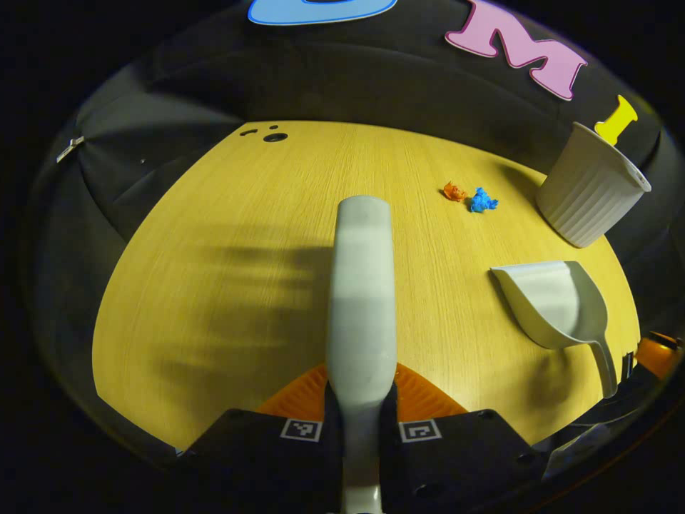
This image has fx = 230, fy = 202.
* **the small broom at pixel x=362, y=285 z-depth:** 12 centimetres.
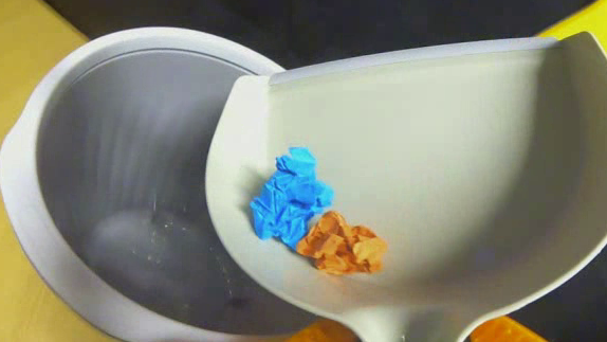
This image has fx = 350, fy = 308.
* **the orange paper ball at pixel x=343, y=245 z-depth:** 15 centimetres.
